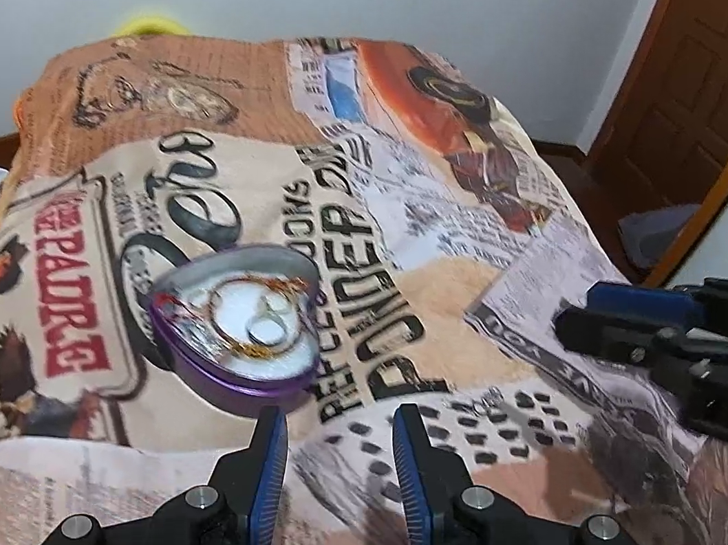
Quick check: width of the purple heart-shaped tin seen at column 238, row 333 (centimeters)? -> Around 8.8 centimeters
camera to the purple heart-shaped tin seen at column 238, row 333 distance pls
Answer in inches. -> Around 8.6 inches
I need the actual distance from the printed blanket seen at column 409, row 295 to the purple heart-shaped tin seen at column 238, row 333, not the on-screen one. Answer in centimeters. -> Around 11.1 centimeters
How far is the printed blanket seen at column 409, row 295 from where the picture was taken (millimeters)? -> Around 267 millimeters
